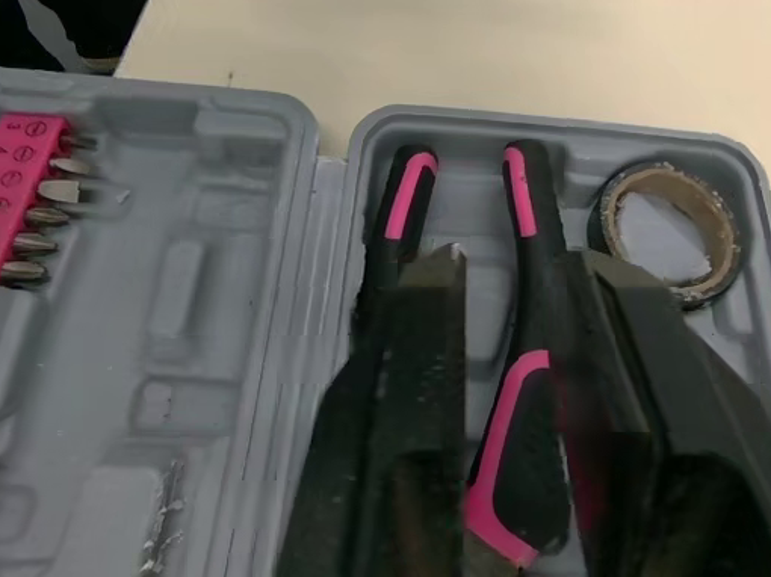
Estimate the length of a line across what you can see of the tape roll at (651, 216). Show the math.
True size ≈ 4.2 cm
Edges: (605, 187), (737, 272)
Size in the image = sqrt((737 - 605)^2 + (272 - 187)^2) = 157 px
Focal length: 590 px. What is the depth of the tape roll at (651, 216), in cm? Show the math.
Depth = focal length * true size / size in the image = 590 * 4.2 / 157 = 15.8 cm
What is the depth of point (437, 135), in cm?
16.9
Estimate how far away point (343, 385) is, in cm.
6.6
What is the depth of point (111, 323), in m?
0.147
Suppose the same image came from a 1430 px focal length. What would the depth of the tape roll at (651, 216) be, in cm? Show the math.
Depth = focal length * true size / size in the image = 1430 * 4.2 / 157 = 38.3 cm
